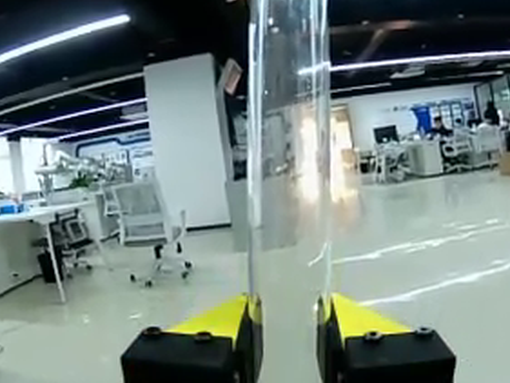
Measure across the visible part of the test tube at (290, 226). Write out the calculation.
Actual span ≈ 2.0 cm
Endpoints: (249, 226), (329, 226)
Span in pixels = 329 − 249 = 80 px
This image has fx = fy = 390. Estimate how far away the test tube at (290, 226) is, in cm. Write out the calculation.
Distance = focal length × actual span ÷ span in pixels = 390 × 2.0 ÷ 80 = 9.8 cm
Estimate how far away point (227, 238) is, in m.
4.330
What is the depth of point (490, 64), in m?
5.563
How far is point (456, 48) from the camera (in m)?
5.368
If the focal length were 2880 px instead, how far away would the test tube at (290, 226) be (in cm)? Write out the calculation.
Distance = focal length × actual span ÷ span in pixels = 2880 × 2.0 ÷ 80 = 72.0 cm
